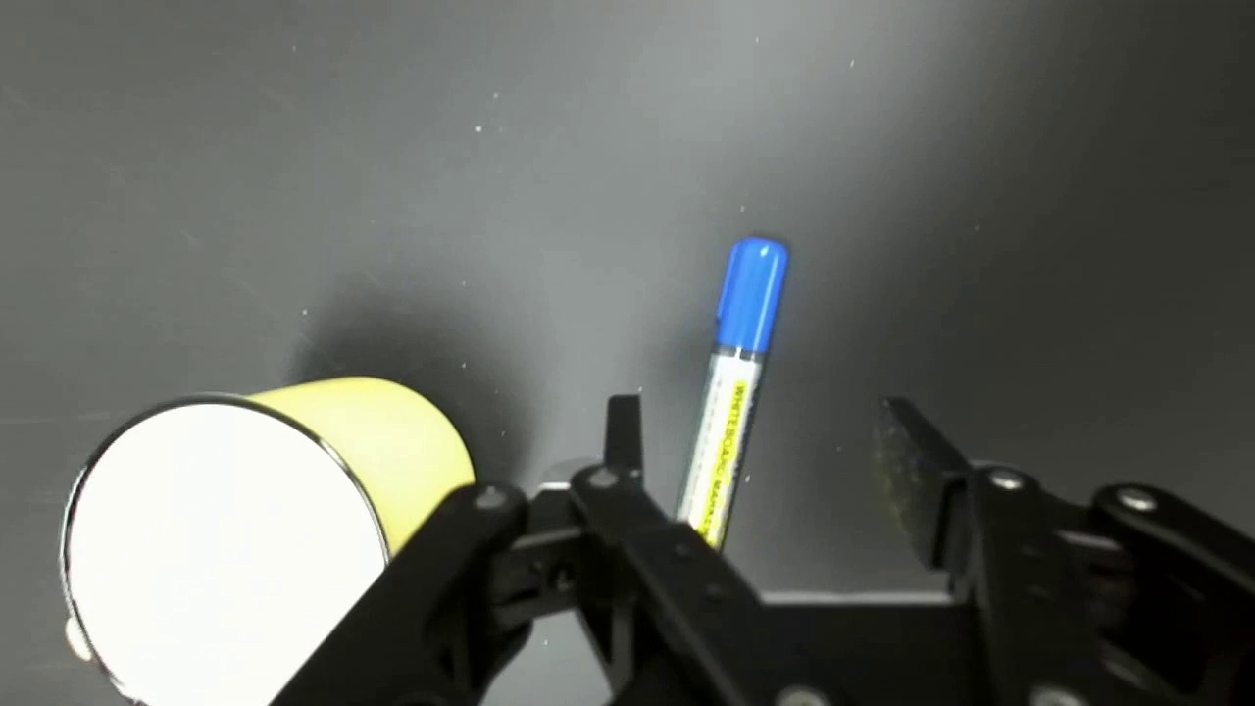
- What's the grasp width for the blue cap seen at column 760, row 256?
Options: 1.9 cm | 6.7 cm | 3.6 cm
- 1.9 cm
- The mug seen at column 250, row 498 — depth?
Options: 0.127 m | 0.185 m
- 0.185 m
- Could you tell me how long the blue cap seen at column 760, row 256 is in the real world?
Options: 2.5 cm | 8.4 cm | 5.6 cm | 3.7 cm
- 3.7 cm
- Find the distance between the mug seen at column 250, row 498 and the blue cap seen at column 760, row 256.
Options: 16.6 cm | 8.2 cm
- 16.6 cm
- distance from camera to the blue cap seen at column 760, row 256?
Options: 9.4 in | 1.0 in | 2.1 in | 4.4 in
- 9.4 in
